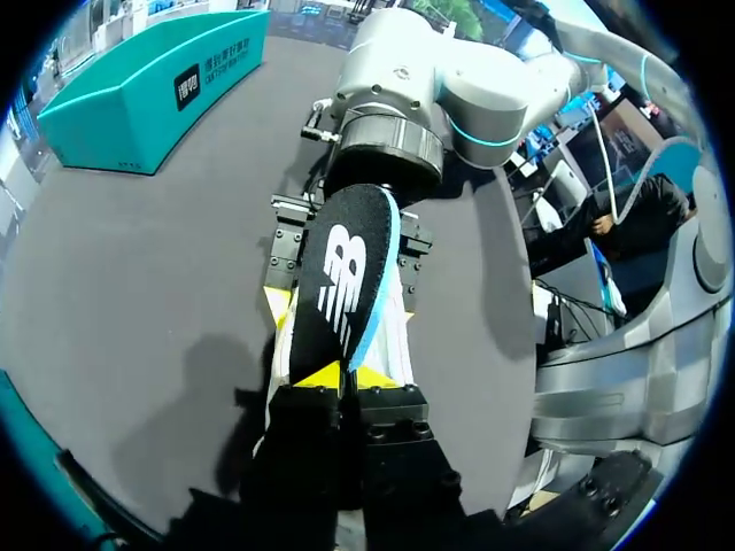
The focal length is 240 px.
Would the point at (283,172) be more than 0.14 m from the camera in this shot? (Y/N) Y.
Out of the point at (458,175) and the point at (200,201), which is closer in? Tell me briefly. The point at (200,201).
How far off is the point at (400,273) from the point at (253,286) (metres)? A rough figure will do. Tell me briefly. My estimate is 0.14 m.
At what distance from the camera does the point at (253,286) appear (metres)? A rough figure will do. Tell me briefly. Maybe 0.22 m.
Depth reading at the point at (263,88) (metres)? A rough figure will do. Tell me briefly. I'd say 0.31 m.
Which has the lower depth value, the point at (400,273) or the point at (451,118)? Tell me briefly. Should be the point at (400,273).
